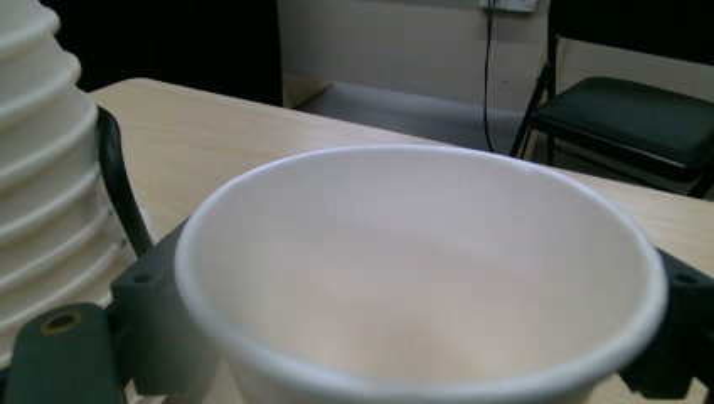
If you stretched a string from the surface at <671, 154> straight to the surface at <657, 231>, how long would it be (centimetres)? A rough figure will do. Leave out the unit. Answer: 72
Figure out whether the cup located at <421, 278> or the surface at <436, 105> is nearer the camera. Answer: cup located at <421, 278>
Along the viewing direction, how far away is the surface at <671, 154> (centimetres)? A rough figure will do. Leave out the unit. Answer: 80
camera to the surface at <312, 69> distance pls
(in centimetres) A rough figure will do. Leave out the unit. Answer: 171
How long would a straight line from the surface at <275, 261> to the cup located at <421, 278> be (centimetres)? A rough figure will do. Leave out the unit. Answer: 4
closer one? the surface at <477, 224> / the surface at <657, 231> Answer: surface at <477, 224>
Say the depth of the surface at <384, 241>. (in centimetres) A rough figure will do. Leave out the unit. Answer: 11
